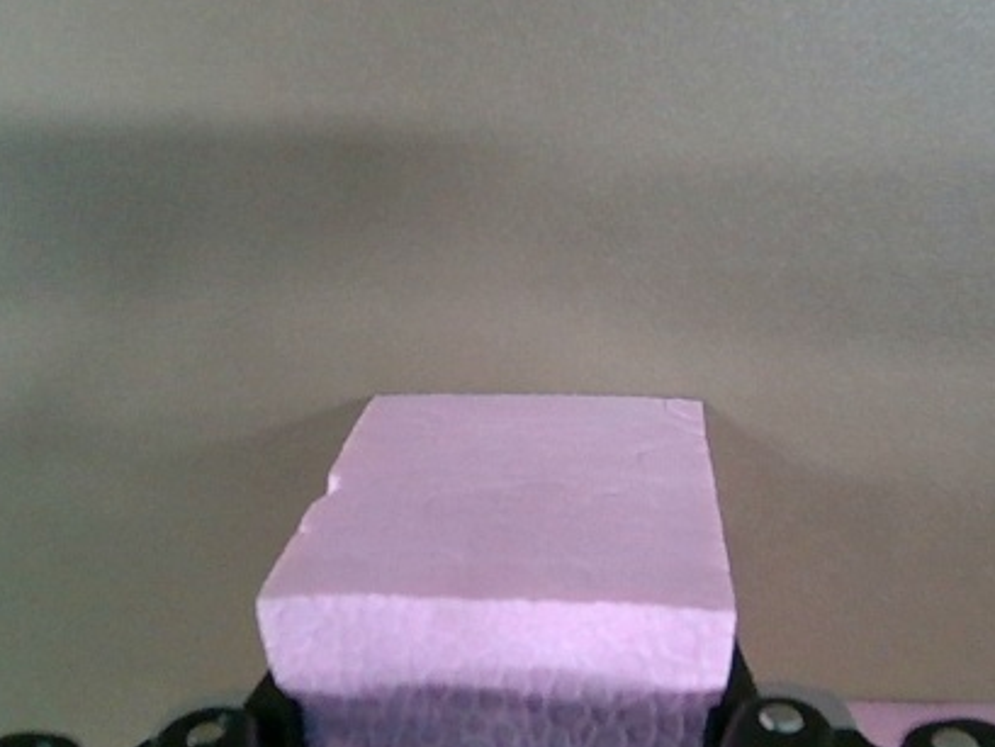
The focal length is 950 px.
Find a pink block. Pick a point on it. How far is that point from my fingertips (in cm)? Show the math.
Where the fingertips would meet: pixel (520, 626), depth: about 16.4 cm
Pink block: pixel (497, 607), depth: about 11.1 cm
Ahead = object depth - fingertip depth = 11.1 - 16.4 = -5.3 cm
Right of the fingertips: about 0.1 cm
Down from the fingertips: about -2.1 cm
Distance = sqrt(ahead^2 + right^2 + down^2) = sqrt((-5.3)^2 + 0.1^2 + (-2.1)^2) = 5.7 cm
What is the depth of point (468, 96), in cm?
15.9
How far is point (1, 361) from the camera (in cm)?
17.7
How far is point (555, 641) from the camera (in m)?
0.112
